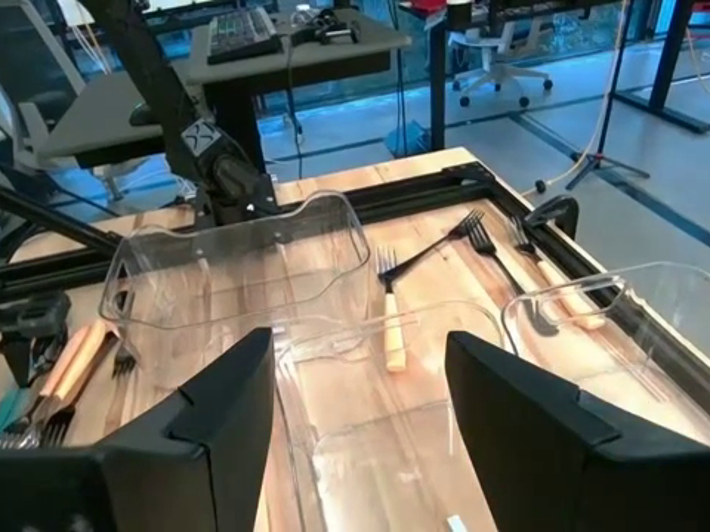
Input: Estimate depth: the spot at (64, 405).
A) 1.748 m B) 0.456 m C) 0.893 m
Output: B)
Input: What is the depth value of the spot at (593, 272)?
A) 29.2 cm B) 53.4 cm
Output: B)
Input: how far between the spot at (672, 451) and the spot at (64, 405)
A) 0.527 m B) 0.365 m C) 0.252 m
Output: A)
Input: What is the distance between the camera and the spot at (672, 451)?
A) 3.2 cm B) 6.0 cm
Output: B)
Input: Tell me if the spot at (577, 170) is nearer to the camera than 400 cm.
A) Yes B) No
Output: A)
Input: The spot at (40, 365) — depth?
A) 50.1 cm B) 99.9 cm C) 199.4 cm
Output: A)
